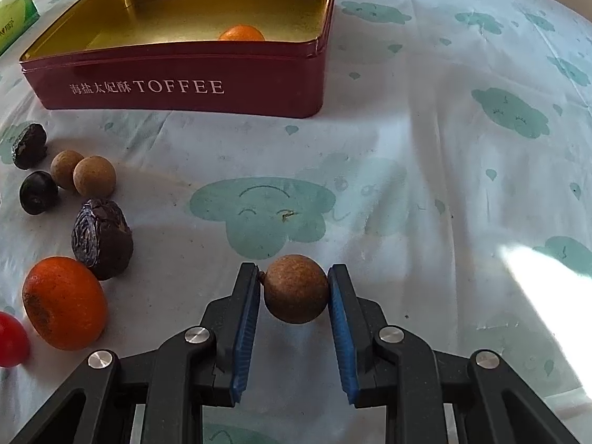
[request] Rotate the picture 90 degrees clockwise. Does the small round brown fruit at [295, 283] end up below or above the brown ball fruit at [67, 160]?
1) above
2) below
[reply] 2
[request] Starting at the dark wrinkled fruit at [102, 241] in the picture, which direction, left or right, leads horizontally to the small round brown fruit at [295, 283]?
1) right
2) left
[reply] 1
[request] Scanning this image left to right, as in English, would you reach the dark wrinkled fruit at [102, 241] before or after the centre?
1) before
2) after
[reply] 1
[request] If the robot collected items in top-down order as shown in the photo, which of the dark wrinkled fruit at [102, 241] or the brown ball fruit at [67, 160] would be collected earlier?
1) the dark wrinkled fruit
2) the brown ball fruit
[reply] 2
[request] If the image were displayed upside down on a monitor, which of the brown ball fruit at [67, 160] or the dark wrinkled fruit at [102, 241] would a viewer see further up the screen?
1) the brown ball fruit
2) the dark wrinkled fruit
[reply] 2
